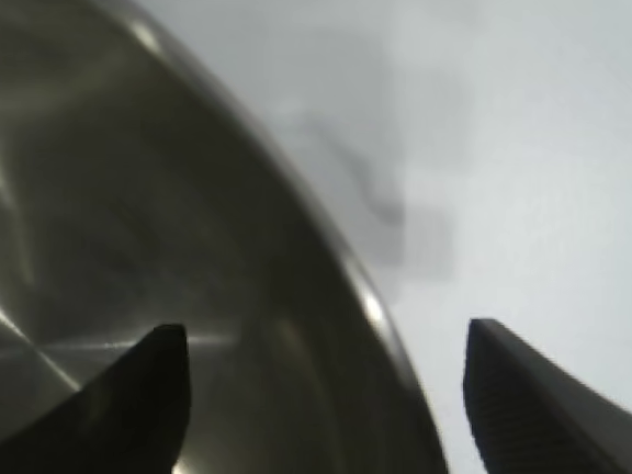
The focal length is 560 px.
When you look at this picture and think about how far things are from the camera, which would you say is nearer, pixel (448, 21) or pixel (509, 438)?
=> Pixel (509, 438)
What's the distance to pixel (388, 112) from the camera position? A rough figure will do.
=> 0.17 metres
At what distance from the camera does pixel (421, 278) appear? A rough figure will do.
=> 0.18 metres
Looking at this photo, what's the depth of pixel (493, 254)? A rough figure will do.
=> 0.18 metres
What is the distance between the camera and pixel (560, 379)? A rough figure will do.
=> 0.09 metres
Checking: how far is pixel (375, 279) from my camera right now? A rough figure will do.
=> 0.18 metres
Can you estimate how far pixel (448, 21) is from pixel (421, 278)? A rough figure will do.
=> 0.08 metres
